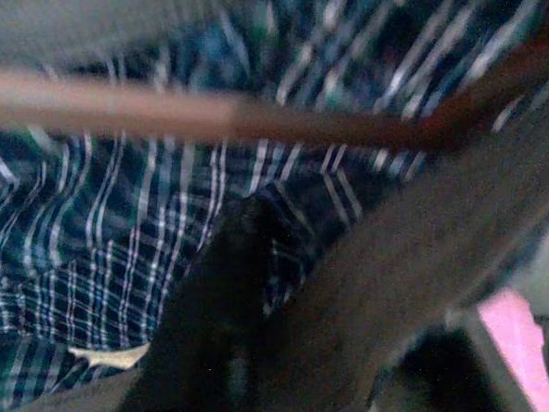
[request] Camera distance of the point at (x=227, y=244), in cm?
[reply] 7.3 centimetres
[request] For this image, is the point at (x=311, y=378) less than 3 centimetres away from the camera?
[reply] No
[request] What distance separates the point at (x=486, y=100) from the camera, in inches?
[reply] 3.3 inches
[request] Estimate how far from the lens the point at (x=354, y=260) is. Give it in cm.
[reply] 6.8 centimetres
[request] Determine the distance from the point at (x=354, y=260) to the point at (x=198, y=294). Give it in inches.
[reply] 1.1 inches
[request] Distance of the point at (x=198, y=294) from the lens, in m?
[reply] 0.063 metres
